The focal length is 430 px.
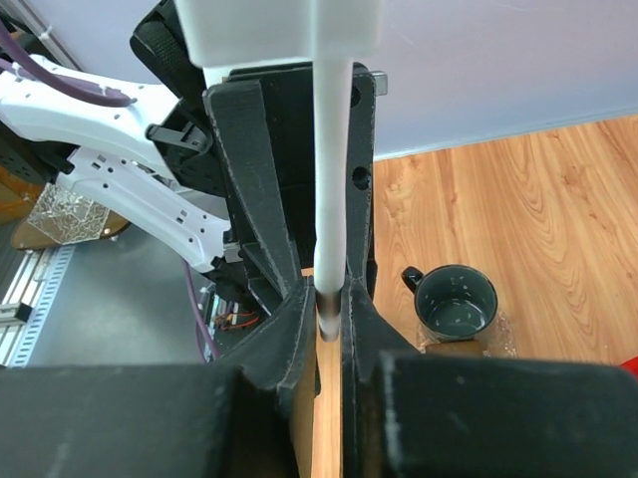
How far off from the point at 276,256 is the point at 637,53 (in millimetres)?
730

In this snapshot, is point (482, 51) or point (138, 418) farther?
point (482, 51)

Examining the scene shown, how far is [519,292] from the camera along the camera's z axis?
55.2cm

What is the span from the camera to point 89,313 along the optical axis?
75.0cm

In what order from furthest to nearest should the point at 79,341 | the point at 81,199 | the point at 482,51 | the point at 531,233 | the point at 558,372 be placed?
the point at 81,199
the point at 79,341
the point at 482,51
the point at 531,233
the point at 558,372

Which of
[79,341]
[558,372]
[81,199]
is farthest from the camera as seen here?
[81,199]

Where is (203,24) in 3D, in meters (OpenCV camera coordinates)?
(-0.024, -0.045, 0.090)

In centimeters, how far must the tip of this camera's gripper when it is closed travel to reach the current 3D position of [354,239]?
3.1

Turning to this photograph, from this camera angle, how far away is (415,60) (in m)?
0.65

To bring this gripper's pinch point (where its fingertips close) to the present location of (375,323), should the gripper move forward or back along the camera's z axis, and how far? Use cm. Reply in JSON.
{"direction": "back", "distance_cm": 4.9}

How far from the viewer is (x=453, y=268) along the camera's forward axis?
500 mm

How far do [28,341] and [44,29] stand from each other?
1.689ft

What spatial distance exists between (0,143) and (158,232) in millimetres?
172

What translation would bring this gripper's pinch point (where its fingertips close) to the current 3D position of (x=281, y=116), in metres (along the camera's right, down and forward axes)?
(-0.012, -0.069, 0.031)

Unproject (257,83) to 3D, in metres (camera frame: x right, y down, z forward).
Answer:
(-0.024, -0.062, 0.169)

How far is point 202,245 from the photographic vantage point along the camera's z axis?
52.0 cm

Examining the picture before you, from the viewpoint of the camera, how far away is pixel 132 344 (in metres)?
0.69

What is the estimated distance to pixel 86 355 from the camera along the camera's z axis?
70.2cm

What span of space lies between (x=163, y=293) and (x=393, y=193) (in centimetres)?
41.8

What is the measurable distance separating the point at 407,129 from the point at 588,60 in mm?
292

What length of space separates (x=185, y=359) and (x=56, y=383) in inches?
25.72

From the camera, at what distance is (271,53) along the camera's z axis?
94 millimetres

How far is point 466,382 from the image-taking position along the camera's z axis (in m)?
0.04

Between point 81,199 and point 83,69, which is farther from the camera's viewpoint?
point 81,199

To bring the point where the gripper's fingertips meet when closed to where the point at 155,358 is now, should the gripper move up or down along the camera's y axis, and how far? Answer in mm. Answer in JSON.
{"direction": "down", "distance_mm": 166}

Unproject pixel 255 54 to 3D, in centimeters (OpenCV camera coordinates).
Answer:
(-1.4, -4.1, 9.4)

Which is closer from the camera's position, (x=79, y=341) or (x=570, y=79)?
(x=570, y=79)
